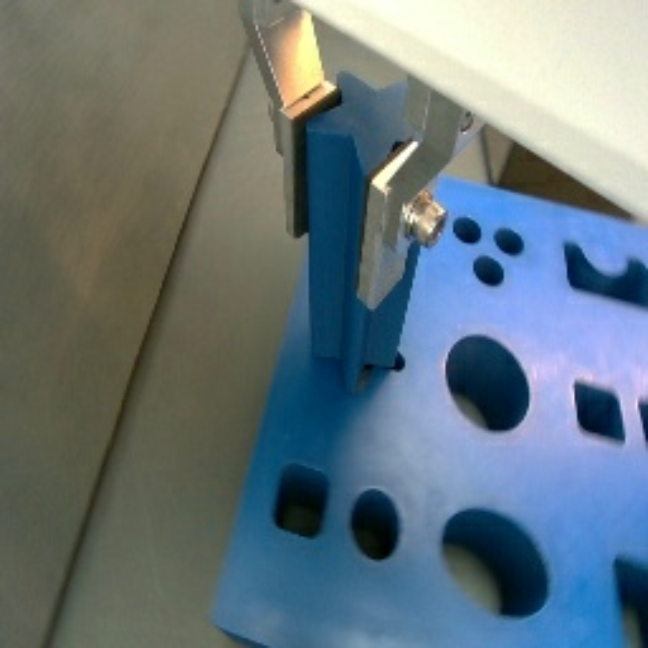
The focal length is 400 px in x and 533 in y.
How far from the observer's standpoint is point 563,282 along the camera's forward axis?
0.771 ft

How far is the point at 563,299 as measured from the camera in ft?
0.752

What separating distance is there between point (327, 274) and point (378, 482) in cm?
7.4

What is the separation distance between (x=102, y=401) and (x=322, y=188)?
0.166 metres

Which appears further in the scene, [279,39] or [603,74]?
[279,39]

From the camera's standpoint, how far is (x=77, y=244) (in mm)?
233

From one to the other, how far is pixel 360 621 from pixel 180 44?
35.7 cm

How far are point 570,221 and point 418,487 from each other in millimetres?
180

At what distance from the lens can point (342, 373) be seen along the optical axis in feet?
0.646

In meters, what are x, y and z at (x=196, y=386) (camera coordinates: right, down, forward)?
(-0.076, 0.028, 0.251)

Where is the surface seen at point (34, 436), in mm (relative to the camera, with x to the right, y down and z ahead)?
(-141, 41, 196)

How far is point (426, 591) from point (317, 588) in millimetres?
44

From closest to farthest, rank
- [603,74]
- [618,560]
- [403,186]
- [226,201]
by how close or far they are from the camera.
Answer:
[603,74] < [403,186] < [618,560] < [226,201]

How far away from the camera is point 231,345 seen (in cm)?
26.5

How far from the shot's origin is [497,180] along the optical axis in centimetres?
33.5

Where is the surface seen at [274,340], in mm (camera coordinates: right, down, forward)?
(-28, 7, 268)

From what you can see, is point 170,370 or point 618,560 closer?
point 618,560

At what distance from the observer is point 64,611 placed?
19.5 centimetres

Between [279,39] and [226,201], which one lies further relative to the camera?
[226,201]

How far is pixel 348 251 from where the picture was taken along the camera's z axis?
0.154 m

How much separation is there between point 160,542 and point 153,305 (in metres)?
0.115

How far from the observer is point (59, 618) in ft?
0.634

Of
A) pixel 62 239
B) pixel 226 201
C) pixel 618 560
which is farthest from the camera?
pixel 226 201
